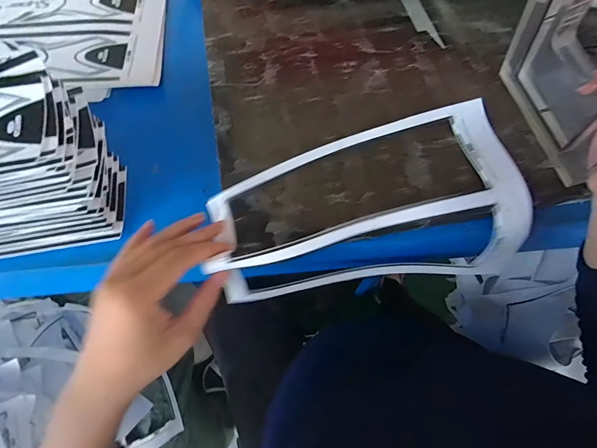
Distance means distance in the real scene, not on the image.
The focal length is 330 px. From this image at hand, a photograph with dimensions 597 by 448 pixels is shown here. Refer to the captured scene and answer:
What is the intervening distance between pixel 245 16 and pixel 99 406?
0.47 meters

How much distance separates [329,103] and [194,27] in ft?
0.81

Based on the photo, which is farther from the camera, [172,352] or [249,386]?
[249,386]

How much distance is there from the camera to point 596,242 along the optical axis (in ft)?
1.00

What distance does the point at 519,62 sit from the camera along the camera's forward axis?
1.078ft

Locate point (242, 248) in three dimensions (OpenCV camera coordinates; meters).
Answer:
(-0.054, 0.023, 0.310)

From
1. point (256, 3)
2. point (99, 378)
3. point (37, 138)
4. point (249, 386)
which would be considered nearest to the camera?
point (99, 378)

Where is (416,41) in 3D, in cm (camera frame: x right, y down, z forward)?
(15.7, -24.1, 43.2)

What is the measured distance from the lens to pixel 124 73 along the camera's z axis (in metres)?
0.42

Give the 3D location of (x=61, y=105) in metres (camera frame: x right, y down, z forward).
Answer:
(-0.222, -0.111, 0.306)

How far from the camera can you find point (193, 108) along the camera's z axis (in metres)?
0.41

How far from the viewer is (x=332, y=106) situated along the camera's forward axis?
15.12 inches

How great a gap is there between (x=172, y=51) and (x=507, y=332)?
0.66 m

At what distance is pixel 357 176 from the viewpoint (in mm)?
349

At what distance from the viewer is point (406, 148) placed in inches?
14.27

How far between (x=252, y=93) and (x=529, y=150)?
32.5 cm

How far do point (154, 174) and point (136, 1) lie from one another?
0.988 ft

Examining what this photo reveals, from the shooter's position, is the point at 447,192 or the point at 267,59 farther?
the point at 267,59

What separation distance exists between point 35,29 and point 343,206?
1.631ft

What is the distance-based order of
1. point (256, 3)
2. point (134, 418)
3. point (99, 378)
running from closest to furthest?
point (99, 378)
point (256, 3)
point (134, 418)

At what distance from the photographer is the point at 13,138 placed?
28.6 centimetres

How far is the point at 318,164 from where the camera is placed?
351 millimetres

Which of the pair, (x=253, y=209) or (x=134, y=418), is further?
(x=134, y=418)
